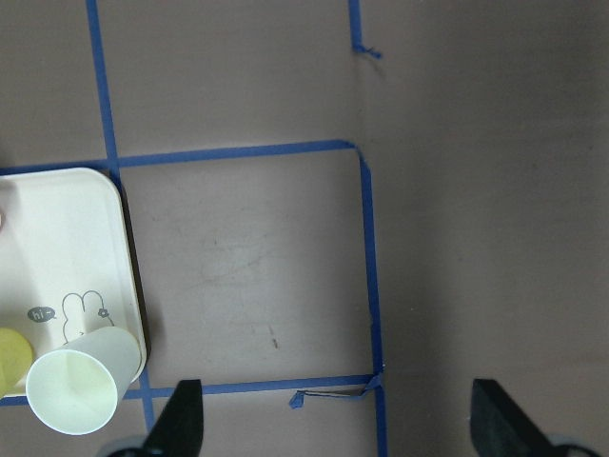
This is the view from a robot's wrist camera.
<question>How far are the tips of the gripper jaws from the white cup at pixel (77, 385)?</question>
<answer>approximately 36.2 centimeters</answer>
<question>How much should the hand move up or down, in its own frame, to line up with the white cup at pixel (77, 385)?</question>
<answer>down 12.0 centimeters</answer>
